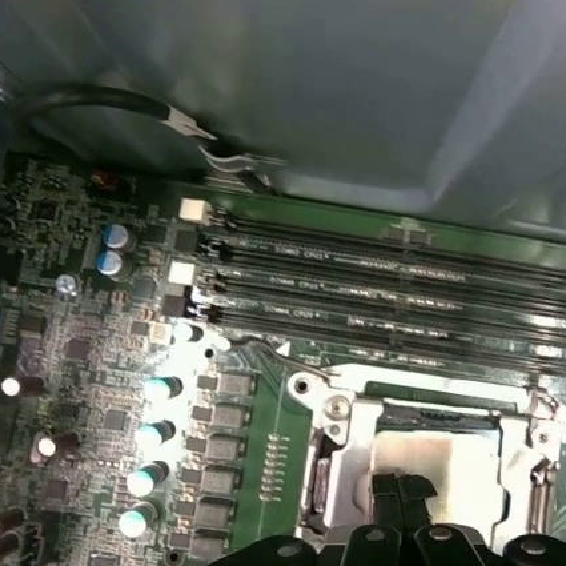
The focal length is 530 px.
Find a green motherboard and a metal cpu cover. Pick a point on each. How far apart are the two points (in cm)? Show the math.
Green motherboard: at (224, 289), depth ~ 17.4 cm
Metal cpu cover: at (488, 456), depth ~ 17.1 cm
Offset across the image ~ 10.2 cm
Depth offset = 17.4 - 17.1 = 0.3 cm
Straight-line distance = sqrt(offset across the image**2 + depth offset**2) = sqrt(10.2**2 + 0.3**2) = 10.2 cm
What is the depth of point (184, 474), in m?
0.170
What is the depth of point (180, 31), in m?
0.101
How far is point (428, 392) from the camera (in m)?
0.177
